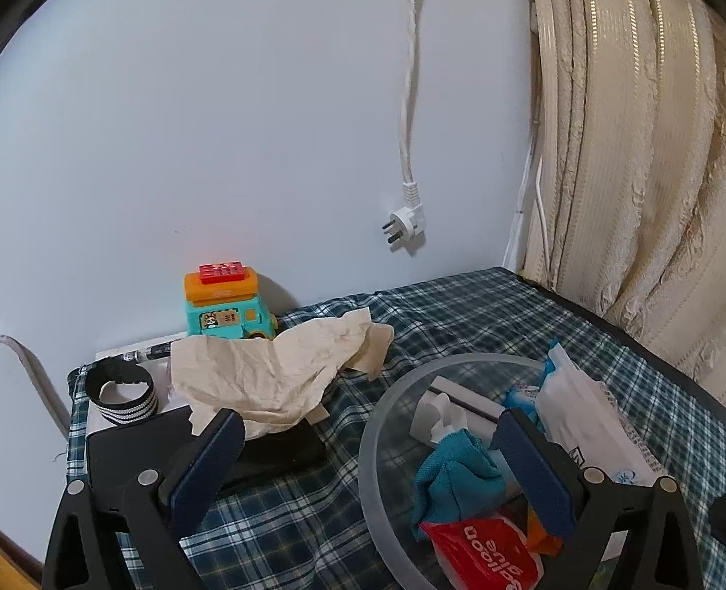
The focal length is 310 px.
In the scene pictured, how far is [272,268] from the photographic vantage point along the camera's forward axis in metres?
0.309

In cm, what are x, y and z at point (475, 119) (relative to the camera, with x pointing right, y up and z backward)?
(15.9, 25.8, -37.3)

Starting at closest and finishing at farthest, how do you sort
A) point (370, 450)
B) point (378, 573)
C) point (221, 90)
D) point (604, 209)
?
point (378, 573), point (370, 450), point (221, 90), point (604, 209)

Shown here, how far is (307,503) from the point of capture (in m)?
0.146

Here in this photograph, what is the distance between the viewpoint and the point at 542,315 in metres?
0.394

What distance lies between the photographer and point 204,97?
0.199 metres

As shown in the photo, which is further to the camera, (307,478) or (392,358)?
(392,358)

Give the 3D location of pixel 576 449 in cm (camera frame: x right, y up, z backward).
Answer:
(11.2, -7.8, -11.6)

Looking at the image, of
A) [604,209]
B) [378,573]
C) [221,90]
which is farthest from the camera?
[604,209]

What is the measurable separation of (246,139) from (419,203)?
8.14 inches

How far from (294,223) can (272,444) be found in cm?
21.2

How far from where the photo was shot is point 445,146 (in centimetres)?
36.7

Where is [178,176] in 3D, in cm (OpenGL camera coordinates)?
(-16.0, 10.6, -21.9)

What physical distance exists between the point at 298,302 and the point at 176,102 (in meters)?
0.251

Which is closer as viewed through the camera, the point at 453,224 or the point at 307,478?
the point at 307,478

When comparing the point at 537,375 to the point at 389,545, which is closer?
the point at 389,545

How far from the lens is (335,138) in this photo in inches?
11.18

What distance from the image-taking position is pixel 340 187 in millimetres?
314

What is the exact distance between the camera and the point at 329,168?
29.7cm

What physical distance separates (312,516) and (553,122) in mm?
563

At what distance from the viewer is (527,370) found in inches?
9.15

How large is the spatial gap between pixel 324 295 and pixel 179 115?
0.832 feet

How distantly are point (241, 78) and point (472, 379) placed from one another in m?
0.339
